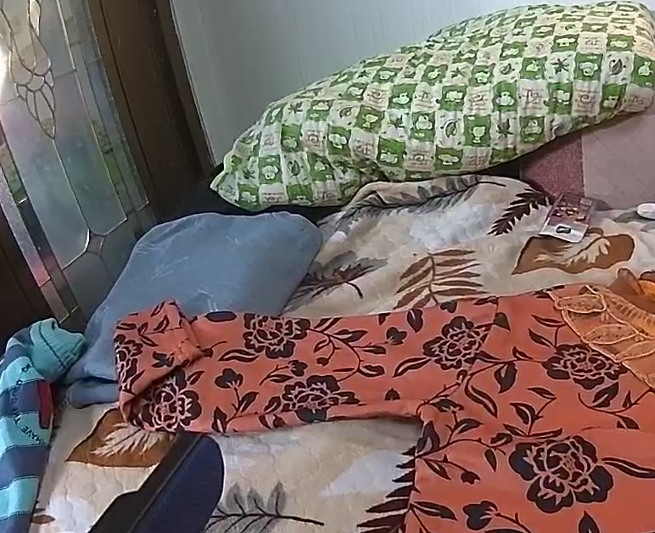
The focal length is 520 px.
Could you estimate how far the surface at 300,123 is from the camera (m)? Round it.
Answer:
Close to 0.75 metres.
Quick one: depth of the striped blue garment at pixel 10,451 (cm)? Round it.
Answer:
Maybe 46 centimetres.
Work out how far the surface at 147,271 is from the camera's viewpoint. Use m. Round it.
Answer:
It's 0.68 metres away.
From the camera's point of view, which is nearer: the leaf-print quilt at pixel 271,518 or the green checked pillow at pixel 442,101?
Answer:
The leaf-print quilt is nearer the lens.
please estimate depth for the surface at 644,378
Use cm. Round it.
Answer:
The camera is 39 centimetres from the surface at 644,378.
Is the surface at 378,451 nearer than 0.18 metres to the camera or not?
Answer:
no
